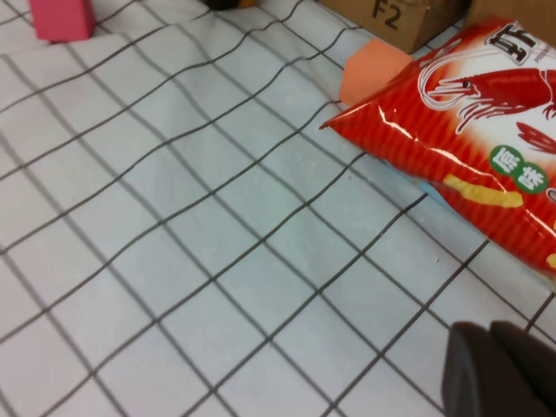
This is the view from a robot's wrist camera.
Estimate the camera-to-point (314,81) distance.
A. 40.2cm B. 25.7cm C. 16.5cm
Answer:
A
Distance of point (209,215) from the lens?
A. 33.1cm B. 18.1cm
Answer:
A
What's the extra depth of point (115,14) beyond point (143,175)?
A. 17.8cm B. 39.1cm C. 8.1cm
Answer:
C
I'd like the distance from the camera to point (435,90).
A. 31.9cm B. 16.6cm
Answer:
A
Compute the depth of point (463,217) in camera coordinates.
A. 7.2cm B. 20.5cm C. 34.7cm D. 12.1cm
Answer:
C
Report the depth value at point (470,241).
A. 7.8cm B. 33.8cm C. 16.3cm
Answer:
B
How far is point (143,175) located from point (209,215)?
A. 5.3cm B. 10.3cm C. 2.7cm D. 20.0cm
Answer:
A
